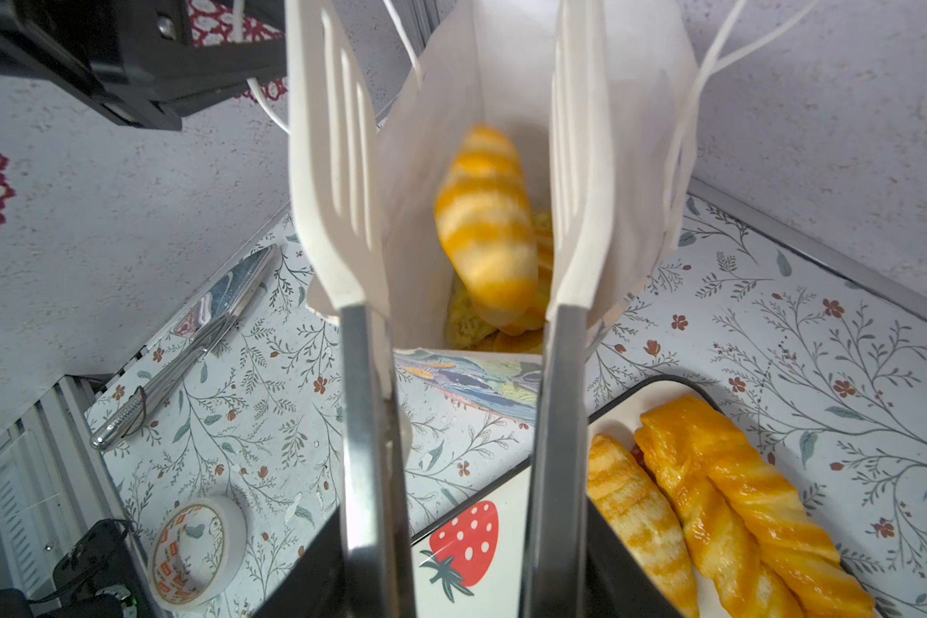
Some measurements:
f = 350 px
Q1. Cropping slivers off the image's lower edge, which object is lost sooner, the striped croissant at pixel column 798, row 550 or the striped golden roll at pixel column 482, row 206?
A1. the striped croissant

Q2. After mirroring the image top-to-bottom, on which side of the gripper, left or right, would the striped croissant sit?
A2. right

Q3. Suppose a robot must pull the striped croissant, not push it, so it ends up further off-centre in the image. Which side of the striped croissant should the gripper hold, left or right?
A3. right

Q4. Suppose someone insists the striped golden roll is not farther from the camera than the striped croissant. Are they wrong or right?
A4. right

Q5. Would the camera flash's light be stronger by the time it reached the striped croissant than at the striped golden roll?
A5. no

